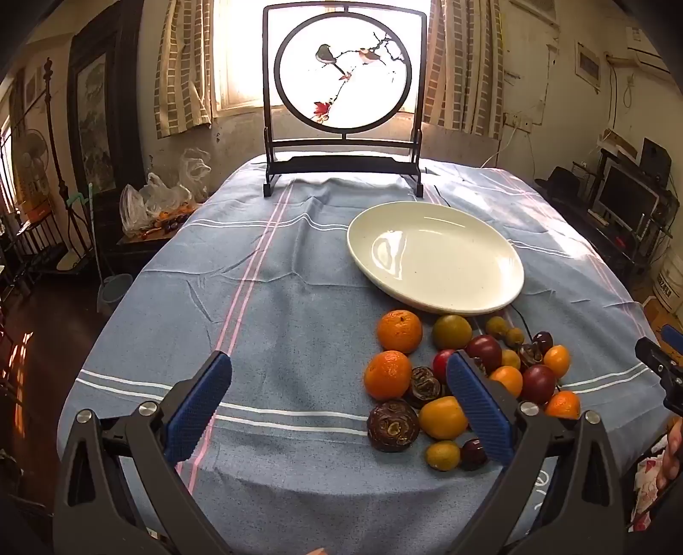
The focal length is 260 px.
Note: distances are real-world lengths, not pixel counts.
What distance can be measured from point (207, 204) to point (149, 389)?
0.400m

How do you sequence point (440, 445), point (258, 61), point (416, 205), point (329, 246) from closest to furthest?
point (440, 445), point (329, 246), point (416, 205), point (258, 61)

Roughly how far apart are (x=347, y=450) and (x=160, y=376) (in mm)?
192

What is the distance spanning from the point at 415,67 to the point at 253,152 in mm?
989

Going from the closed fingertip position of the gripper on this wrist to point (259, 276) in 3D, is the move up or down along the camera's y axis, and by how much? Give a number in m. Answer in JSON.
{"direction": "up", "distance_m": 0.039}

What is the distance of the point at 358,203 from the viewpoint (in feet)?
1.683

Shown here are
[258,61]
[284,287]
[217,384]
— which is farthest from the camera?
[258,61]

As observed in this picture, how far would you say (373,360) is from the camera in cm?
21.0

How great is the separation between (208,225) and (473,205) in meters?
0.559

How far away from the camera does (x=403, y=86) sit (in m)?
0.463

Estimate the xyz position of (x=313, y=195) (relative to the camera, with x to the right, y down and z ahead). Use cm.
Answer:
(-4.9, -16.7, 50.1)

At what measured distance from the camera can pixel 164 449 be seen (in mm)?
48

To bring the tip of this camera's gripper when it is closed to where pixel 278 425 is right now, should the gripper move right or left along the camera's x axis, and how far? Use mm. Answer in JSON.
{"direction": "left", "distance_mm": 49}

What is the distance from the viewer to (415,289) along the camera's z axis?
12.18 inches

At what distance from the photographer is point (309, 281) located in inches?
12.63

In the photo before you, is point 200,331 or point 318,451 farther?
point 200,331

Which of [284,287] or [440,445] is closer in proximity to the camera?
[440,445]

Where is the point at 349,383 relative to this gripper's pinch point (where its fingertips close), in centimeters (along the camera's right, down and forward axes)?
(1.0, 5.8, 9.3)

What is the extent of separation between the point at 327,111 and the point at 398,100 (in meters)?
0.166

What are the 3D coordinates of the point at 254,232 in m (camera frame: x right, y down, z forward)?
(-0.137, -0.077, 0.410)

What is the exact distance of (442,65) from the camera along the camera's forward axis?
0.782 m

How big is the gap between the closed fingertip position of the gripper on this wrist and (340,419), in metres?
0.101

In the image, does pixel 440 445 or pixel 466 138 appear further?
pixel 466 138

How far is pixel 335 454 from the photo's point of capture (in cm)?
17.0

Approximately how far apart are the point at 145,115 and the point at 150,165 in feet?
1.061

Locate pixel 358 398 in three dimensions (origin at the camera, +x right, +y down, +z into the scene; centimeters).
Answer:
(1.7, 10.2, 21.2)

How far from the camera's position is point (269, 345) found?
251 mm
